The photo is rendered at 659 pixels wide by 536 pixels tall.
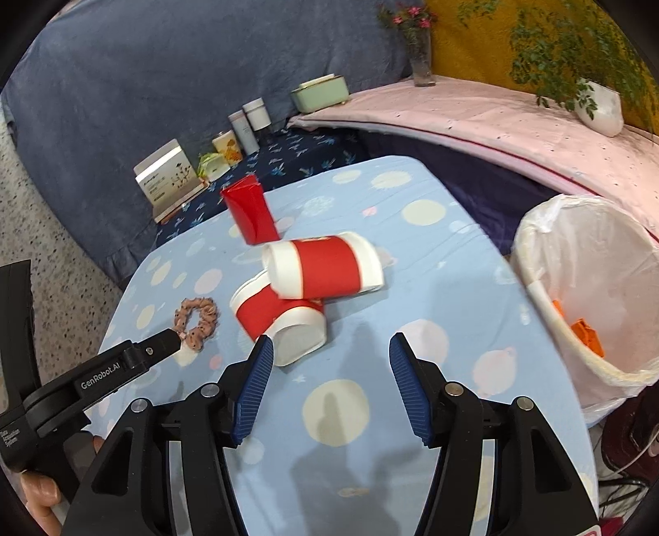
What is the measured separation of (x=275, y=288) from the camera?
200 mm

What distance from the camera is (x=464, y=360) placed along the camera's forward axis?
0.164 metres

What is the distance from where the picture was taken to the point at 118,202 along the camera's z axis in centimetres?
66.9

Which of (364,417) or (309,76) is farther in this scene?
(309,76)

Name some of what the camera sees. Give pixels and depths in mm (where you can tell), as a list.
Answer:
- green container (321,93): 735 mm
- pink-covered ledge (494,119): 377 mm
- white-lined trash bin (585,284)

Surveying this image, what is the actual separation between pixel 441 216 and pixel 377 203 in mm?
91

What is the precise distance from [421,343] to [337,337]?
2.80 inches

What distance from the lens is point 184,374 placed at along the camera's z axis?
0.235m

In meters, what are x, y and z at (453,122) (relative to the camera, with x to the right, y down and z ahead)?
(0.226, -0.286, 0.368)

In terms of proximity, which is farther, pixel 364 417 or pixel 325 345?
pixel 325 345

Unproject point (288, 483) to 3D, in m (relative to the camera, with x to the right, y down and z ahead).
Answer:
(-0.031, 0.149, 0.139)

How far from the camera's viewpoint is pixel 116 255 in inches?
28.58

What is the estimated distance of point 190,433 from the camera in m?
0.053

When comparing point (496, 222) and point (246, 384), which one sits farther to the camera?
point (496, 222)

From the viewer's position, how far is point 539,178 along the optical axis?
0.856ft

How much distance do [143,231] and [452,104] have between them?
1.114 m

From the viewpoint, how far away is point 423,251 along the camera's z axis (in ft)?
0.814

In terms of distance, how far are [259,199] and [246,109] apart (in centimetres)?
77.0
